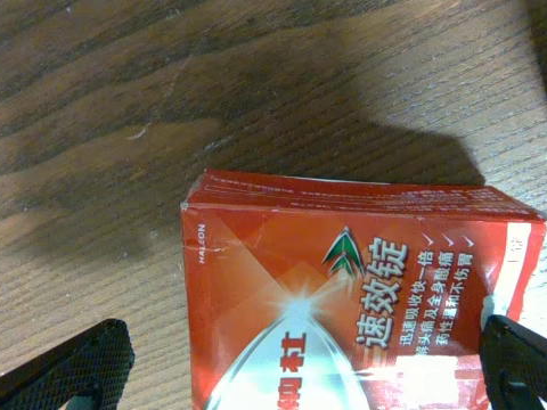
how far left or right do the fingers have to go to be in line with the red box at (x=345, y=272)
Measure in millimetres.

12 millimetres to the right

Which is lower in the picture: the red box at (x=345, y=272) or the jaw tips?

the jaw tips

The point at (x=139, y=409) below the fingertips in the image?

yes

